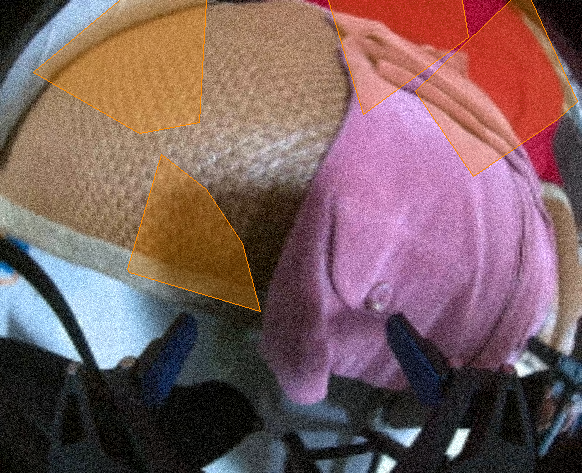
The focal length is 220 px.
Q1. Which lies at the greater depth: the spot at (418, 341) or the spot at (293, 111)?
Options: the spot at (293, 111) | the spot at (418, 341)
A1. the spot at (293, 111)

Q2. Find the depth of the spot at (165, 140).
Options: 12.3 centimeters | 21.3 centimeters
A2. 12.3 centimeters

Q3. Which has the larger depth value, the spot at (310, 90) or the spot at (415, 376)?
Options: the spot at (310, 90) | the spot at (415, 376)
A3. the spot at (310, 90)

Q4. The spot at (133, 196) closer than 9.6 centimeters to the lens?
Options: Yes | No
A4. No

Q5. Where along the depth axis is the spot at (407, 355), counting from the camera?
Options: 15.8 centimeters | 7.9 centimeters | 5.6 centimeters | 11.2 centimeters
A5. 7.9 centimeters

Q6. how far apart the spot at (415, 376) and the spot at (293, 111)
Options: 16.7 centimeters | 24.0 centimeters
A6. 16.7 centimeters

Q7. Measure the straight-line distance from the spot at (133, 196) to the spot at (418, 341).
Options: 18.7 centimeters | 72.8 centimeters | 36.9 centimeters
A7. 18.7 centimeters

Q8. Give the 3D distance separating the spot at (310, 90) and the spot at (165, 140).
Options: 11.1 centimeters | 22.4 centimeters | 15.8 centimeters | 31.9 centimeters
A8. 11.1 centimeters

